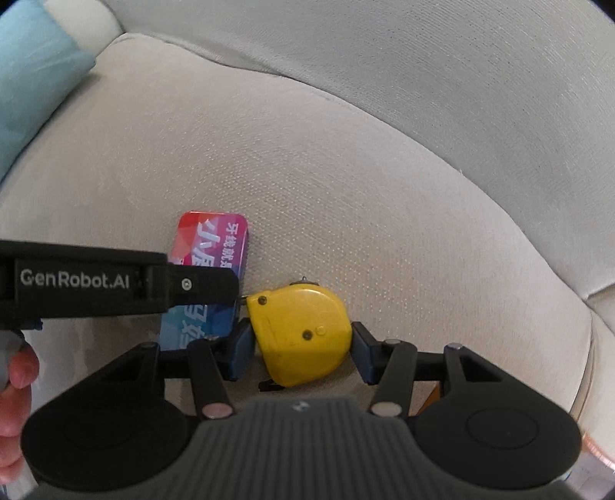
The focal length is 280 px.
Give me the depth of the point at (x=346, y=100). Give it in mm. A rough figure will do. Reply in plain English.
194 mm or so.
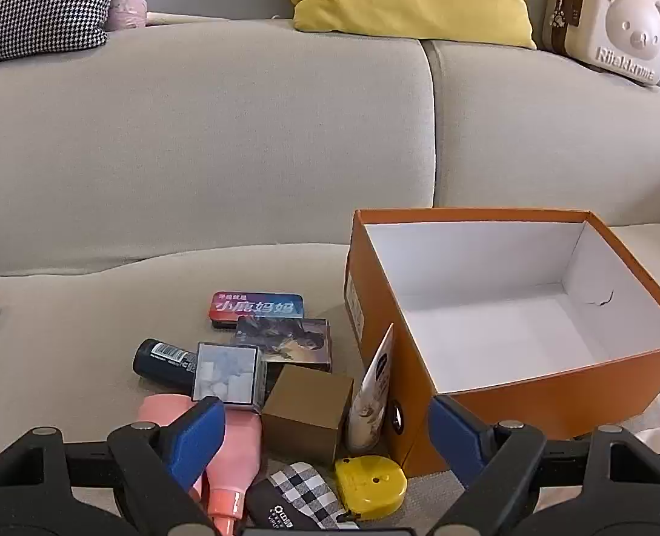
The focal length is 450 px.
Give me the depth of the dark blue cylinder at (x=159, y=361). Give it in mm. A rough figure will do. Reply in plain English.
373 mm or so.
